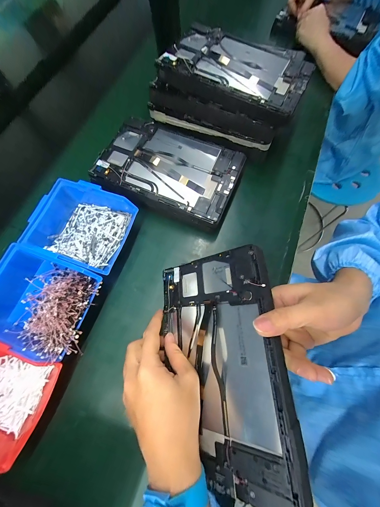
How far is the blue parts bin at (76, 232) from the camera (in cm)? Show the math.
Endpoints: (37, 205), (125, 241)
Physical size ≈ 15.7 cm
Size in pixels = √((125 − 37)² + (241 − 205)²) = 95 px
Focal length ≈ 200 px
Distance from the camera = focal length × physical size / size in pixels = 200 × 15.7 / 95 = 33.1 cm
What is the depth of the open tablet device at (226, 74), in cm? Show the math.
Endpoints: (163, 53), (303, 92)
Physical size ≈ 24.9 cm
Size in pixels = √((303 − 163)² + (92 − 53)²) = 145 px
Distance from the camera = focal length × physical size / size in pixels = 200 × 24.9 / 145 = 34.3 cm
